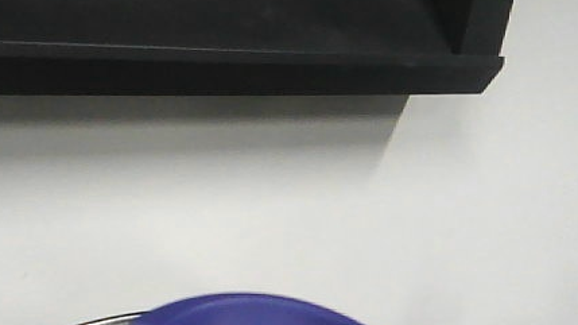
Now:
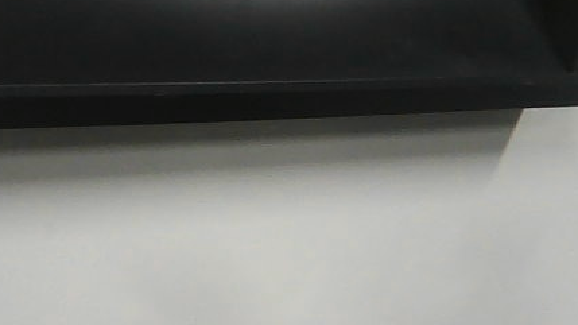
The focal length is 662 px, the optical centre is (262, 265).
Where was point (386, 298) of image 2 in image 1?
hidden
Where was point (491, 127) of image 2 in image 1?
[373, 116]
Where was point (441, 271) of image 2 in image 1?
[321, 276]
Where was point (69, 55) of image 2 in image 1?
out of view
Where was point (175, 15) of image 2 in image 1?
out of view
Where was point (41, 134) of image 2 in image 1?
out of view
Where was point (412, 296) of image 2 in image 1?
hidden
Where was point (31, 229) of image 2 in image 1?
out of view
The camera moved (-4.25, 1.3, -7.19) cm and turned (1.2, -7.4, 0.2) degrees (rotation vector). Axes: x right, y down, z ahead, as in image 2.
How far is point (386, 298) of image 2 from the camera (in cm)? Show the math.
Same point in image 1: hidden, so can't triangulate
Estimated depth ≈ 55.1 cm
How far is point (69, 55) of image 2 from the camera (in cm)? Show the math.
Same point in image 1: out of view, so can't triangulate
Estimated depth ≈ 34.0 cm
